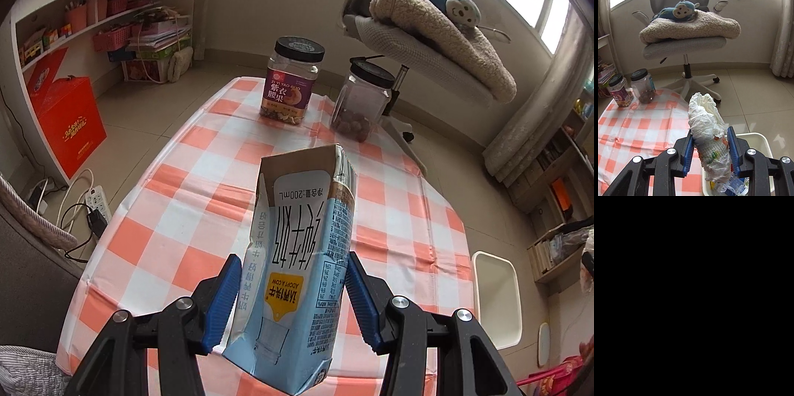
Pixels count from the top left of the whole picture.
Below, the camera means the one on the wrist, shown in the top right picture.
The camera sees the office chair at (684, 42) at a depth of 52.6cm.
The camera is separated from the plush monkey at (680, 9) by 47.3cm.
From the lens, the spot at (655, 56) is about 53.0cm away.
